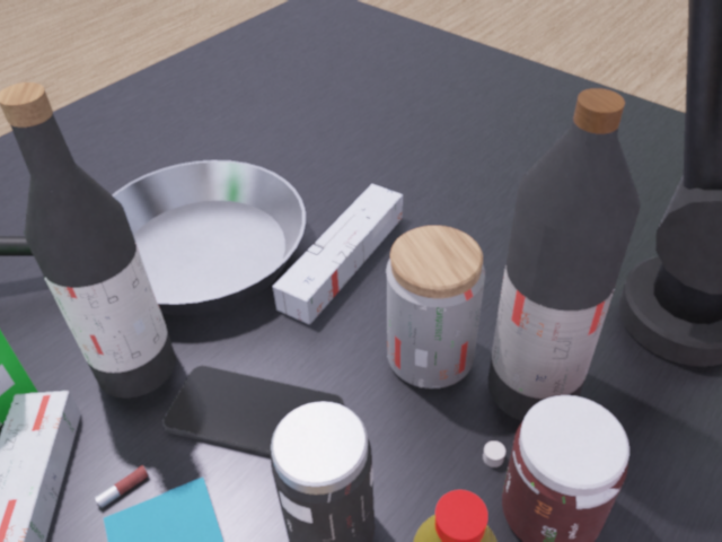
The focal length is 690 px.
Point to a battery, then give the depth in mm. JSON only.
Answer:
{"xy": [121, 487], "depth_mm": 591}

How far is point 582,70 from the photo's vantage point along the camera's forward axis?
8.748ft

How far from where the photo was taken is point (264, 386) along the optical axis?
0.660m

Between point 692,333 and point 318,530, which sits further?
point 692,333

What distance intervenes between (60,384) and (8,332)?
100mm

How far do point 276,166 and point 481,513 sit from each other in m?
0.626

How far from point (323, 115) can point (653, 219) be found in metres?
0.482

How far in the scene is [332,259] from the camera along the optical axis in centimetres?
74.1

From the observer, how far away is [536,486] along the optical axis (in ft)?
1.603

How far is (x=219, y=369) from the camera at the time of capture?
0.677 meters

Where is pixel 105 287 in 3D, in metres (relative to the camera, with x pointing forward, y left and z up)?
(0.570, 0.206, -0.013)

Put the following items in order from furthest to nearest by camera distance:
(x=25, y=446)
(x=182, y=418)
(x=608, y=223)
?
(x=182, y=418)
(x=25, y=446)
(x=608, y=223)

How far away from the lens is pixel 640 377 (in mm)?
660

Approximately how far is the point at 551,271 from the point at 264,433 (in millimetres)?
296

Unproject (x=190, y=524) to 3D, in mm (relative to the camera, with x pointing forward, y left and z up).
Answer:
(565, 137, -204)

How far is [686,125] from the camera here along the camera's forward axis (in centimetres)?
56.7

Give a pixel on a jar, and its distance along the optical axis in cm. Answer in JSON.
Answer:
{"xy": [324, 474], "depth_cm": 45.1}

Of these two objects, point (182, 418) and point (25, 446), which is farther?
point (182, 418)

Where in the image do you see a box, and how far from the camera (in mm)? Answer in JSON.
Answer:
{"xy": [337, 254], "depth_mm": 746}

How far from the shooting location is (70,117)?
1024mm
